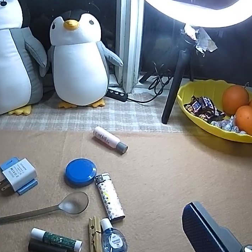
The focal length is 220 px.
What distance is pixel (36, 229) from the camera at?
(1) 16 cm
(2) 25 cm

2

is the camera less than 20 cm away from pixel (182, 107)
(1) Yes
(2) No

2

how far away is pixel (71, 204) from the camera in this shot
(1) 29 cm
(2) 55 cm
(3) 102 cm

1

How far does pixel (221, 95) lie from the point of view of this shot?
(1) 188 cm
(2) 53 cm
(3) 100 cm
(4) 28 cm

2

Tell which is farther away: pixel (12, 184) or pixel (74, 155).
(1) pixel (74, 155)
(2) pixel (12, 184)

1

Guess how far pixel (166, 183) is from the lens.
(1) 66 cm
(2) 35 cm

2

